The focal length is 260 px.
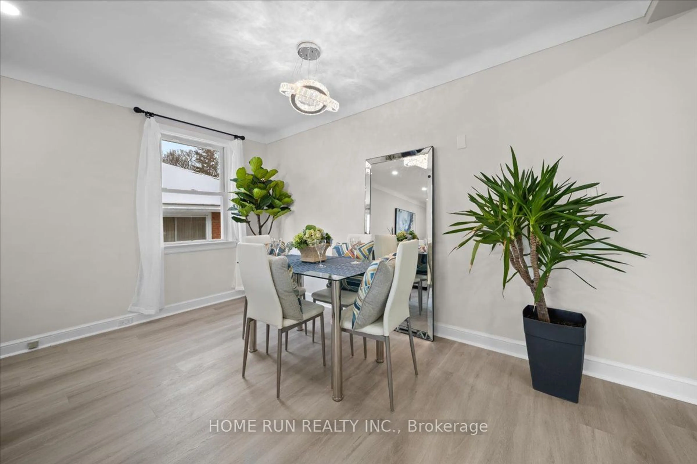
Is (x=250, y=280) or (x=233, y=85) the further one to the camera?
(x=233, y=85)

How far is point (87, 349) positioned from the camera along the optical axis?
252 centimetres

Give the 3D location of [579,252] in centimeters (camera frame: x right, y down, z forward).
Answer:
(176, 15, 197)

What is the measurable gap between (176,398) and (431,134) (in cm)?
313

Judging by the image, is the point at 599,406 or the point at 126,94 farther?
the point at 126,94

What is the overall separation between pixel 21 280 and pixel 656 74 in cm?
550

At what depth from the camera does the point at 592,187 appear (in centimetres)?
195

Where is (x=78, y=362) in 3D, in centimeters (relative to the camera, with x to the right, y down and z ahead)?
(-239, 115, 229)

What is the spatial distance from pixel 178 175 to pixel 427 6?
11.8 feet

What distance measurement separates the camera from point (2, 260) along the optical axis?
94.6 inches

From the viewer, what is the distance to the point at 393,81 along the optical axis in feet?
9.23

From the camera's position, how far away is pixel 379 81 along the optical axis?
9.20 ft

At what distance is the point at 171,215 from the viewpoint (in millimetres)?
3611

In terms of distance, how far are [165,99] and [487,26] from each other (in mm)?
3524

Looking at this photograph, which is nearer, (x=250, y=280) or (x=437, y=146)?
(x=250, y=280)

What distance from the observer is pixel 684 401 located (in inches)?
66.8

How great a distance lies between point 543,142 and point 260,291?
2548 millimetres

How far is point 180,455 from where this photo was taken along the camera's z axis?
4.47 feet

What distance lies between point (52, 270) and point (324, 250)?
2.82 meters

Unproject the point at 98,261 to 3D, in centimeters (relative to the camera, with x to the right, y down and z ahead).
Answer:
(-281, 33, 292)

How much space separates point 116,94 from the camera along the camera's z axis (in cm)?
299

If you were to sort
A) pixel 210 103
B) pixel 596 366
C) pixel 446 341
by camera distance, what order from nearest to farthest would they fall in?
pixel 596 366 < pixel 446 341 < pixel 210 103

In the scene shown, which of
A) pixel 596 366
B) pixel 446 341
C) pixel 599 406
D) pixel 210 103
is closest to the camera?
pixel 599 406
